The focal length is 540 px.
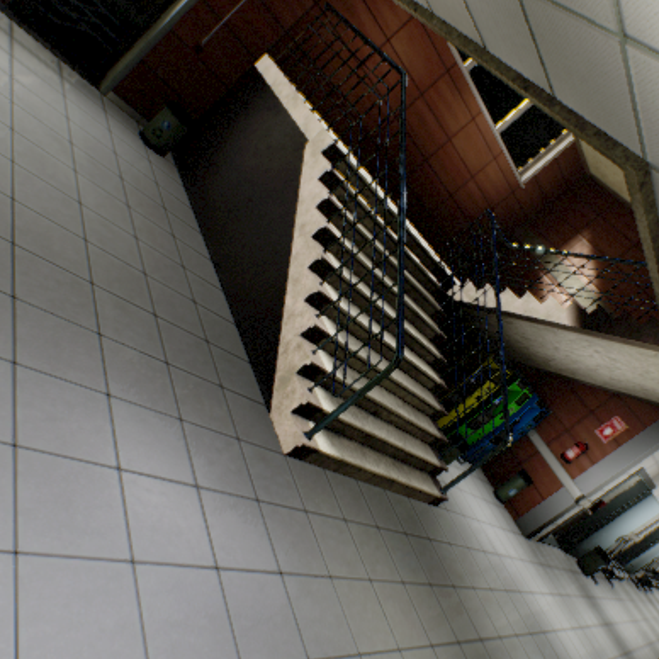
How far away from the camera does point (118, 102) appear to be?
695 centimetres

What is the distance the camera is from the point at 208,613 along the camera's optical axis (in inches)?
103

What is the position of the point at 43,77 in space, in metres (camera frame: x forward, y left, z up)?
(5.72, 2.72, 2.43)

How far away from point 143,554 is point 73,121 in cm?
450

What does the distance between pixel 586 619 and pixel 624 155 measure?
7635mm

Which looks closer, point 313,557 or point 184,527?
point 184,527

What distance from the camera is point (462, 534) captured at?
6189mm

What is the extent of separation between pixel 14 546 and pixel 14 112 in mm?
3790

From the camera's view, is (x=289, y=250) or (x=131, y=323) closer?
(x=131, y=323)

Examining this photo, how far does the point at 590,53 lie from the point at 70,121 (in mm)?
4607

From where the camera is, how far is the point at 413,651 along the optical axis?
370 centimetres

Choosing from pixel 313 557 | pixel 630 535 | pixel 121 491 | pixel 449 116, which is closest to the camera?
pixel 121 491

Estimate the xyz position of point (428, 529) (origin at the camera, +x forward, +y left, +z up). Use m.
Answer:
(5.47, -1.04, -2.07)

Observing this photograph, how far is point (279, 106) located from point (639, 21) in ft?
15.6

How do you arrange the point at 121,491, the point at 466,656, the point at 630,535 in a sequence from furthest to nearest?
the point at 630,535 → the point at 466,656 → the point at 121,491

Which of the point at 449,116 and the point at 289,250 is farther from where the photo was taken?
the point at 449,116

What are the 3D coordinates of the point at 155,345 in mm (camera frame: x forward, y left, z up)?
(3892, 1163, -119)

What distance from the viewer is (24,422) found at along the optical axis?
2607mm

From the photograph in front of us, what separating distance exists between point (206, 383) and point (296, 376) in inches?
29.7

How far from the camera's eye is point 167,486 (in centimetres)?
300

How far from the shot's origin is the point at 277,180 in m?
5.98

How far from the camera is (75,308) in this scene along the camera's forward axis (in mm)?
3496

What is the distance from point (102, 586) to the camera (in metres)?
2.31
